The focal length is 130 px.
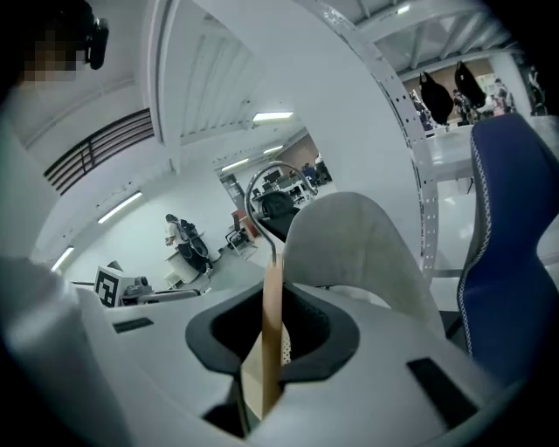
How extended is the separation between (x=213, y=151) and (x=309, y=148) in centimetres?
363.9

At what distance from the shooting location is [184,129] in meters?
1.85

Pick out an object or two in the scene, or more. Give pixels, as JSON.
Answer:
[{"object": "hanger", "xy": [272, 367]}, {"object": "metal hook", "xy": [248, 195]}]

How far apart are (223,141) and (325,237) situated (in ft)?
13.01

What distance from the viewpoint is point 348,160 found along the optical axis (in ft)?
0.98

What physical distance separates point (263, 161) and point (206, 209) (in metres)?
3.15

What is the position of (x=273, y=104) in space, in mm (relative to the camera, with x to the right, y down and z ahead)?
(-106, -2839, 2605)

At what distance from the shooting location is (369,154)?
0.26m

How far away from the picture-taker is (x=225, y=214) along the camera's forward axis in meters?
3.62

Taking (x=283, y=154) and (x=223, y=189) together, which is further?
(x=283, y=154)

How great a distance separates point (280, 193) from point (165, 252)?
129.48 inches

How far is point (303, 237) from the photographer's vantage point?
0.38 m

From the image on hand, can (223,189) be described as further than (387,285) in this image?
Yes

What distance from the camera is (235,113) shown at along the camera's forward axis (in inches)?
90.69

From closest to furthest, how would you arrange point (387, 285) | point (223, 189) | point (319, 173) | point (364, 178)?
point (387, 285) → point (364, 178) → point (223, 189) → point (319, 173)

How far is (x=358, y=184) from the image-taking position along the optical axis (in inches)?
12.51

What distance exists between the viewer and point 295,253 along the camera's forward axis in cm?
39.9

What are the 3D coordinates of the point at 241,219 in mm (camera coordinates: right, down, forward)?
(-1038, -26, 3652)
